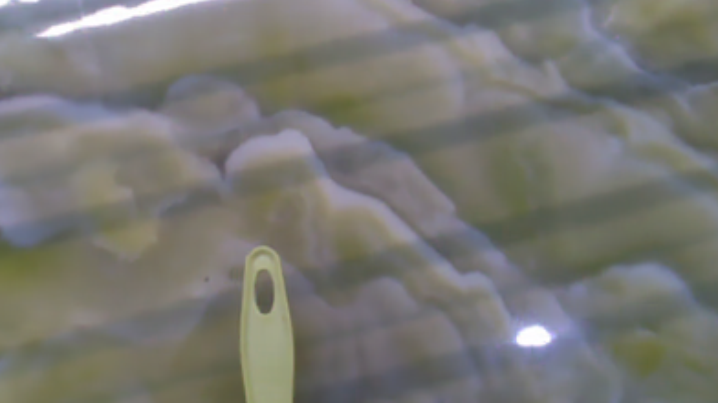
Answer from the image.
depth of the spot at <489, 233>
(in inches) The spot at <489, 233> sits about 11.8 inches away.
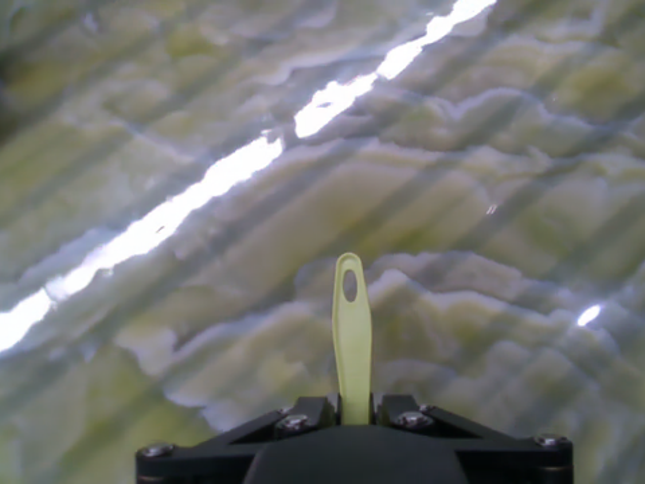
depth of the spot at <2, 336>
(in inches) The spot at <2, 336> sits about 11.9 inches away.
